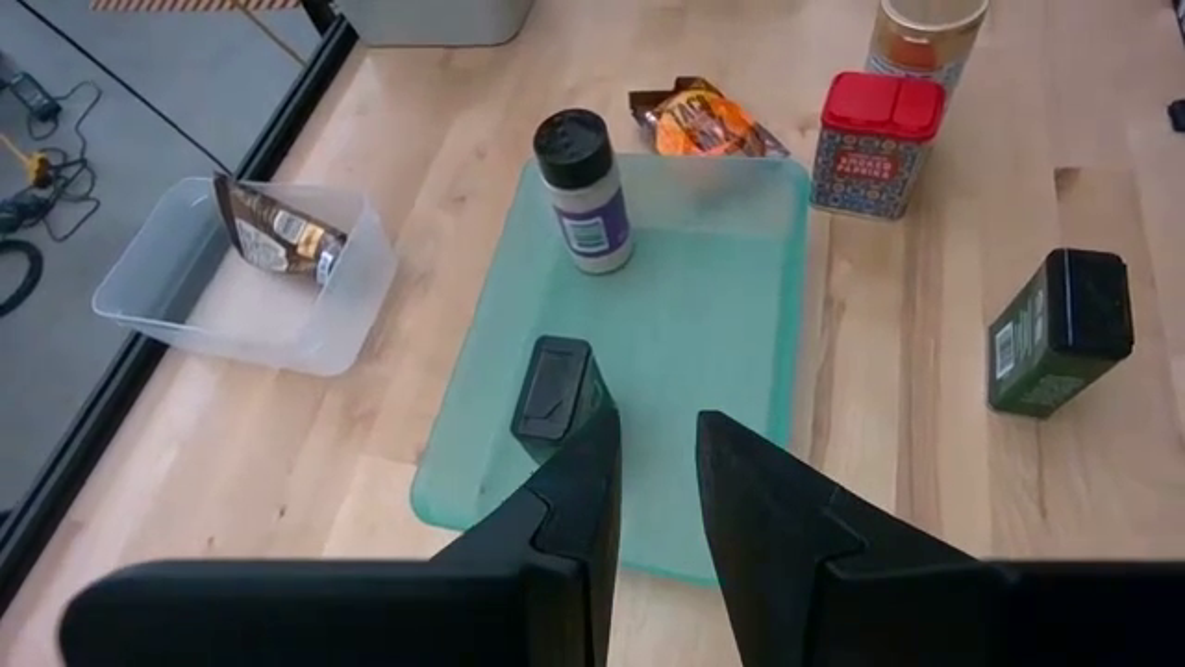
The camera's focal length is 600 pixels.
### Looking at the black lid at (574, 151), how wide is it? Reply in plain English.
The width of the black lid at (574, 151) is 4.1 centimetres.

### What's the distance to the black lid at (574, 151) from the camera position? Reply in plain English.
Looking through the camera, the black lid at (574, 151) is about 33.9 centimetres away.

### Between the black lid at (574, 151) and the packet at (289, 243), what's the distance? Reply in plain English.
The distance separating the black lid at (574, 151) and the packet at (289, 243) is roughly 24.2 centimetres.

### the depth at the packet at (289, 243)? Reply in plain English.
The distance between the lens and the packet at (289, 243) is 44.3 centimetres.

